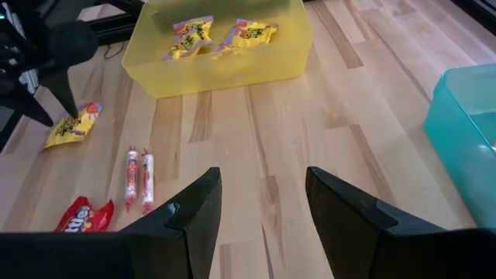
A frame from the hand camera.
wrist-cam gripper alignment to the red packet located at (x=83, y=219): Left: 182 mm, down: 117 mm
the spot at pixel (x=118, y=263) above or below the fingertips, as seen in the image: Below
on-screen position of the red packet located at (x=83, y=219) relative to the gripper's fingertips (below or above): Below
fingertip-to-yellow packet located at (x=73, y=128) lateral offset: Left: 256 mm
